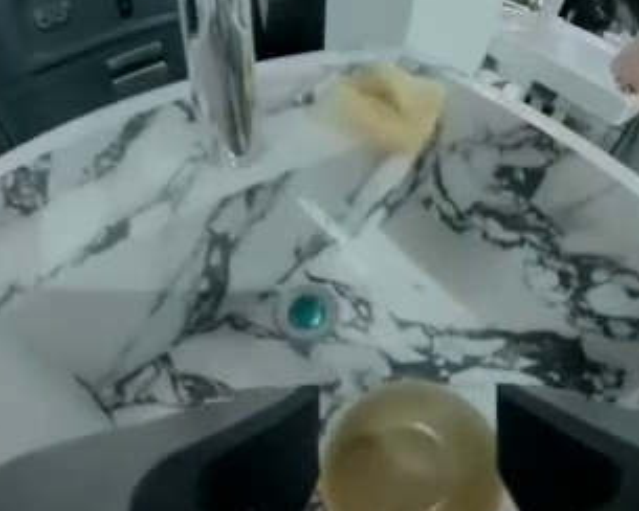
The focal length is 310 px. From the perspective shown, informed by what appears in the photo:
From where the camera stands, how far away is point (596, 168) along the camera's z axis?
0.550 feet

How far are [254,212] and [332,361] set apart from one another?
13.7 centimetres

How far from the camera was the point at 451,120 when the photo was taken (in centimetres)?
27.1

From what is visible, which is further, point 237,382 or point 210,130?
point 237,382

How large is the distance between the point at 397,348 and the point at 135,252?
212mm

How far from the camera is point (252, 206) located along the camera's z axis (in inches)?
9.16

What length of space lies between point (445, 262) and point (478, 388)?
0.14m

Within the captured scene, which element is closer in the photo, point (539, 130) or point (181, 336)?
point (539, 130)

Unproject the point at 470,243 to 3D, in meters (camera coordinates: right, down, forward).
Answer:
(0.168, -0.012, 0.327)

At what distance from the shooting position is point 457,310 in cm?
28.3

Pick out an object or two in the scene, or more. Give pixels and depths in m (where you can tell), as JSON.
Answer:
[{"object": "yellow sponge", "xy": [390, 103], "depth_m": 0.242}, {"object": "chrome faucet", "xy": [225, 13], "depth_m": 0.158}, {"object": "white marble sink", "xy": [587, 262], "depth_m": 0.207}, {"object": "green drain plug", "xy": [304, 313], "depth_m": 0.299}, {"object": "small yellowish translucent bowl", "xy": [411, 470]}]

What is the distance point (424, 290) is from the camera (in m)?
0.30

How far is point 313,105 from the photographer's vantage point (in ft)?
0.92

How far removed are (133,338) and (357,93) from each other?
0.897 feet

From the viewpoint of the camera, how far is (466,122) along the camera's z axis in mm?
257

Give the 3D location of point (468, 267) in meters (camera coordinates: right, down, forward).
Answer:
(0.157, 0.014, 0.312)

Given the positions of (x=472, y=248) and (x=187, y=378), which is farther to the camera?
(x=472, y=248)

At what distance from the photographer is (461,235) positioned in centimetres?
33.4
